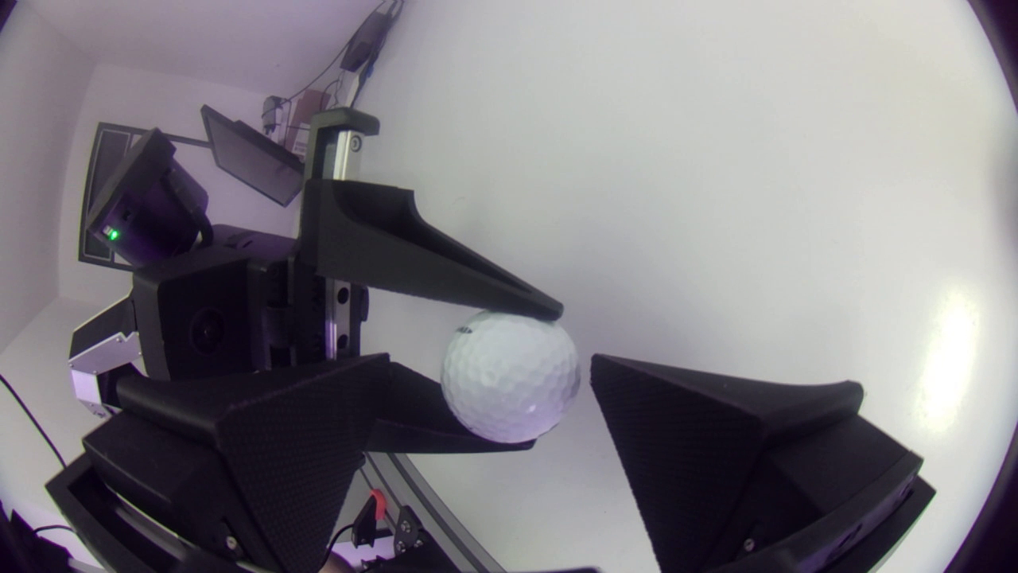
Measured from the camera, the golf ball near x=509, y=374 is 9.5cm away.
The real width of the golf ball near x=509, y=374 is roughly 4.1cm.
